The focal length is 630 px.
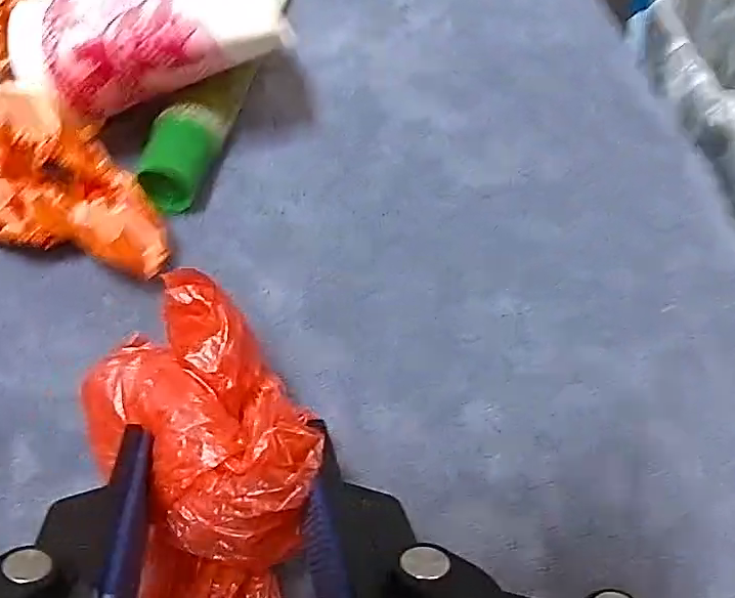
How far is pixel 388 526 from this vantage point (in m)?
0.093

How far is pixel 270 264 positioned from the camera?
177 mm

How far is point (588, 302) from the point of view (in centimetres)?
16.3

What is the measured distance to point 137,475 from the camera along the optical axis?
0.319 ft

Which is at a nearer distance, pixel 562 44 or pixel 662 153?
pixel 662 153

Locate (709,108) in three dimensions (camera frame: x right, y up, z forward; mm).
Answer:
(126, 65, 197)

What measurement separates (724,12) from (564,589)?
0.322 meters

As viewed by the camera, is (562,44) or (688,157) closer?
(688,157)

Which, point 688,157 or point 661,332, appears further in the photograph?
point 688,157

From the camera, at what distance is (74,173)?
6.44 inches

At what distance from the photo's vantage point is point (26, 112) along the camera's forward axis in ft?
0.526

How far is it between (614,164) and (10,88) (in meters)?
0.192

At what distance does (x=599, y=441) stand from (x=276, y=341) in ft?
0.278

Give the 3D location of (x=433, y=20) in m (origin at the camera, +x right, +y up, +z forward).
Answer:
(0.031, 0.112, 0.242)

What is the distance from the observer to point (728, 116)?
190 millimetres

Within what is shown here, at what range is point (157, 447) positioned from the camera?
0.110 metres
